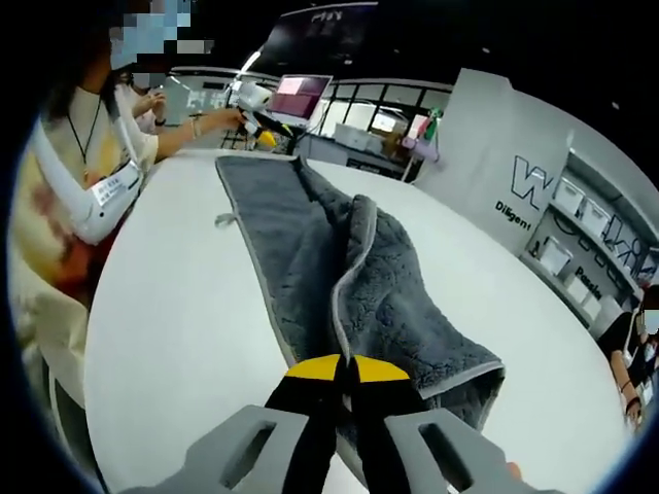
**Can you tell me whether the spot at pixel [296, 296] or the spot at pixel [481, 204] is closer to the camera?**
spot at pixel [296, 296]

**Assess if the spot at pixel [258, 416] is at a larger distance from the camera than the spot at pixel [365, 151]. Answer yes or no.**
No.

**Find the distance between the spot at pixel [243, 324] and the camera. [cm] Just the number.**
14.7

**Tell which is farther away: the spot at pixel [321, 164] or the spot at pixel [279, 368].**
spot at pixel [321, 164]

